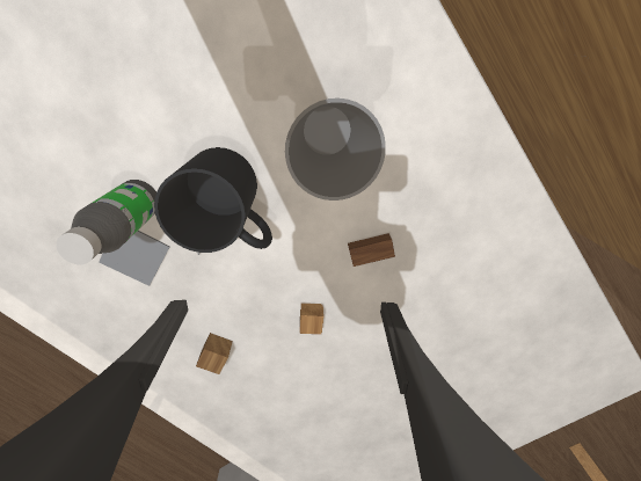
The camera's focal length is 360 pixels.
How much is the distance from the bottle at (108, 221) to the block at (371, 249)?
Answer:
27.9cm
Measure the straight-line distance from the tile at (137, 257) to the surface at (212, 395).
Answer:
25.5cm
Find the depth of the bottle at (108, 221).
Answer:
31.9cm
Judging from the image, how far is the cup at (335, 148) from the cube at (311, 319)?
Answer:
21.5cm
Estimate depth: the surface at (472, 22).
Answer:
66.7cm
